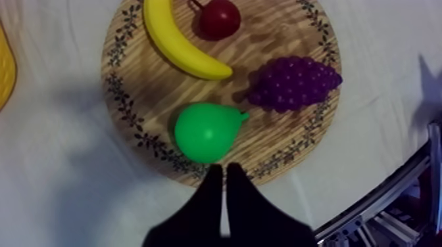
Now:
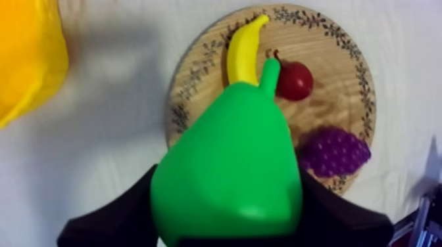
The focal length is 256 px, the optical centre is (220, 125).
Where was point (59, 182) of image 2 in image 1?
[28, 182]
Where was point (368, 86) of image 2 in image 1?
[314, 8]
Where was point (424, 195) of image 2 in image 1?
[431, 121]
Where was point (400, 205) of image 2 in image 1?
[405, 137]
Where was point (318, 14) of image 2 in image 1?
out of view
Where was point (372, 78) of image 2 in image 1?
[317, 0]
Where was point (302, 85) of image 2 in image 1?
[226, 17]
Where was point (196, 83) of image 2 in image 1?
[124, 49]
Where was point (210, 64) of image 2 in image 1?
[133, 28]
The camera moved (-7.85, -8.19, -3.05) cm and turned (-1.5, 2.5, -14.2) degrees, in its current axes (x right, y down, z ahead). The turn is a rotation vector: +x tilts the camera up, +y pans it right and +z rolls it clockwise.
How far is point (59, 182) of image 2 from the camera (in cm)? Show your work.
Same point in image 1: (28, 182)
Lens distortion: too large to triangulate
Estimated depth ≈ 31.8 cm
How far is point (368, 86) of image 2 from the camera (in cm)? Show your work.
Same point in image 1: (314, 8)
Lens distortion: too large to triangulate
Estimated depth ≈ 37.5 cm
